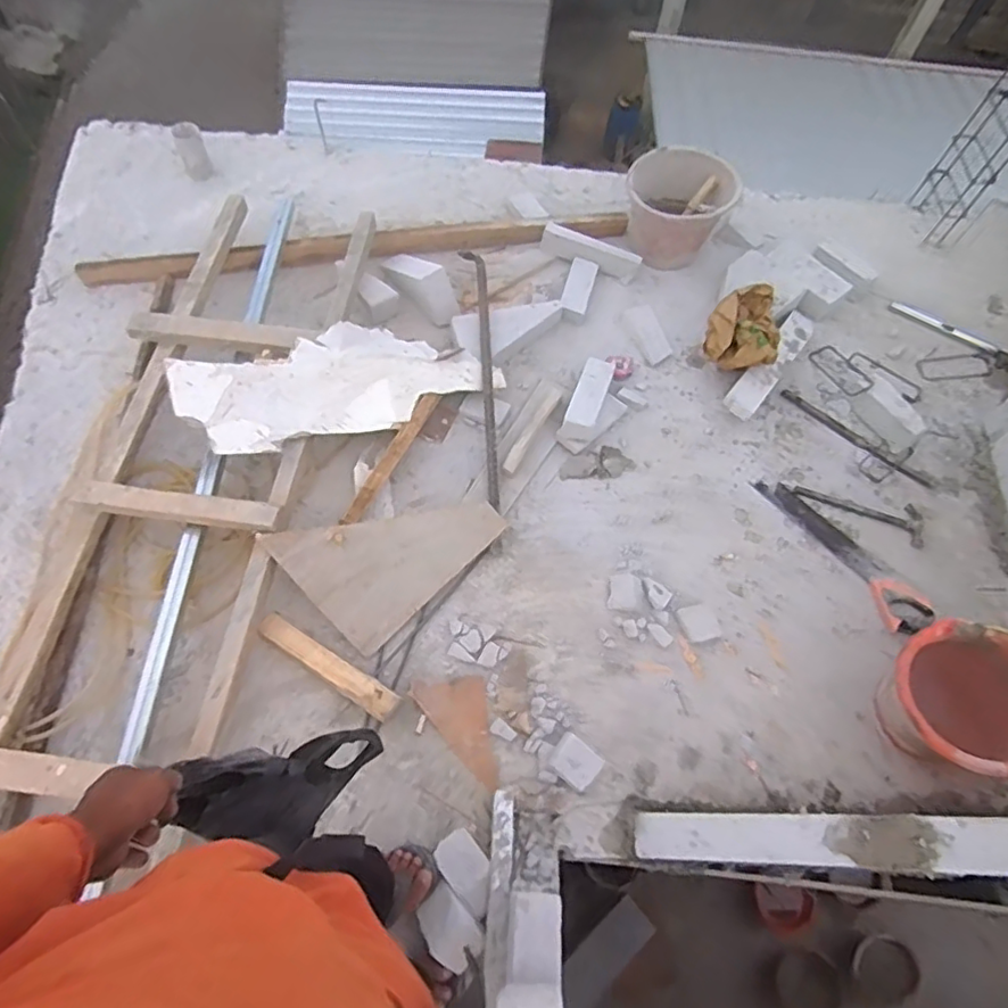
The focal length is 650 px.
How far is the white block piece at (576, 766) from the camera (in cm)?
124.5
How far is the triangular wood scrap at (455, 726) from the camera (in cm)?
127.3
